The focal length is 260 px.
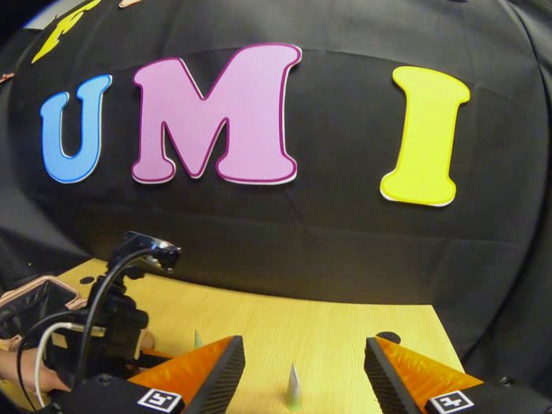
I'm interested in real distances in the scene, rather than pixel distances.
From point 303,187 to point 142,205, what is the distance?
371 mm

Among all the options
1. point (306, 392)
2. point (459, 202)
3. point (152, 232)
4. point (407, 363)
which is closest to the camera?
point (407, 363)

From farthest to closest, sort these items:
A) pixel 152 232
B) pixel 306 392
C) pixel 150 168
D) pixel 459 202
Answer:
pixel 152 232 > pixel 150 168 > pixel 459 202 > pixel 306 392

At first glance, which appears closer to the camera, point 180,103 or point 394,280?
point 180,103

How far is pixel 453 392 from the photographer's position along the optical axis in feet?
0.17

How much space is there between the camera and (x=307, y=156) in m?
0.44

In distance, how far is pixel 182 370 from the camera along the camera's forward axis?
9.1 centimetres

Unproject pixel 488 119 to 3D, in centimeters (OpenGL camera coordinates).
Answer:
(42.5, 22.3, -35.2)

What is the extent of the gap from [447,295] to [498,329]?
0.869 ft

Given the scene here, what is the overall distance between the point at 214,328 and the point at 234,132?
1.473 ft

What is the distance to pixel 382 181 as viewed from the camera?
43.2cm

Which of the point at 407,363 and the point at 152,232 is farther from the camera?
the point at 152,232

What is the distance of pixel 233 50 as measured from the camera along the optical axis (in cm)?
39.2

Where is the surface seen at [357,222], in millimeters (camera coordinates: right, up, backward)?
(155, -34, -468)

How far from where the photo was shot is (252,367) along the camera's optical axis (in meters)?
0.36

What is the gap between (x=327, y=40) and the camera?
0.37m

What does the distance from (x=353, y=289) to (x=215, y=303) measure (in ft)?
1.09

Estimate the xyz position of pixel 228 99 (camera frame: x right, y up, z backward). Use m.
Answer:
(-0.092, 0.225, -0.424)

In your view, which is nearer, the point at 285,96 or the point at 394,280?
the point at 285,96

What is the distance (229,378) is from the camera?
0.10 m

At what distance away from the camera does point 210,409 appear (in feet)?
0.22

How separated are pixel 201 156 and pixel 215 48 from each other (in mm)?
254

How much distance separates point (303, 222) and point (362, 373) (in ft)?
1.14
